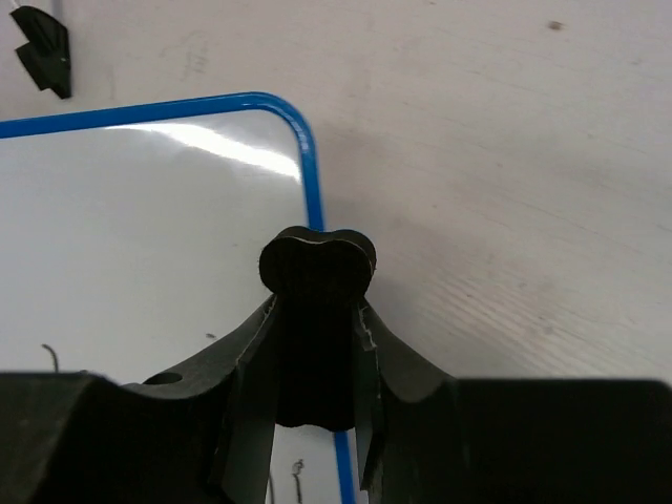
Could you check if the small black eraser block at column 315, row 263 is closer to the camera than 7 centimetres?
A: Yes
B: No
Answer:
B
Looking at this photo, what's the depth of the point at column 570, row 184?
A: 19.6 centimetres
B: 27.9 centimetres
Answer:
A
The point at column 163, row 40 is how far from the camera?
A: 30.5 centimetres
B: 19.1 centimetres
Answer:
A
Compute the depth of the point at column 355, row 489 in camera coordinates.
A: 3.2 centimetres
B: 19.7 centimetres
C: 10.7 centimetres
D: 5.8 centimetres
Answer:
B
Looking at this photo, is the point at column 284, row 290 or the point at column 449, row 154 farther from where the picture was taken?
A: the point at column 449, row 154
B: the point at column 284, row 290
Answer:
A
